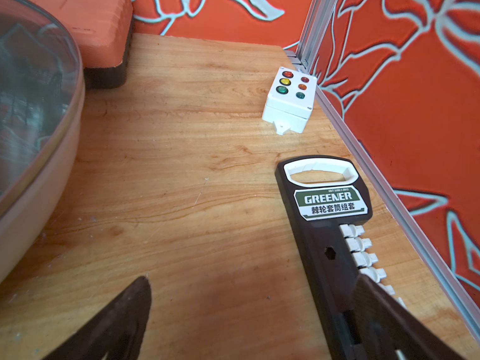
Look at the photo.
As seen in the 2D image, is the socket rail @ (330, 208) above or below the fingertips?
The socket rail @ (330, 208) appears above the fingertips in the 2D image.
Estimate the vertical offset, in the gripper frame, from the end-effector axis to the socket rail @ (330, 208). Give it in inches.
You'd move 1.3 in down.
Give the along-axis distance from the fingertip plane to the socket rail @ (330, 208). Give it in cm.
9.9 cm.
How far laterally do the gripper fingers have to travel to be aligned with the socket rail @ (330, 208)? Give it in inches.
It's 2.8 in right.
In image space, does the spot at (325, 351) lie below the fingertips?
Yes.
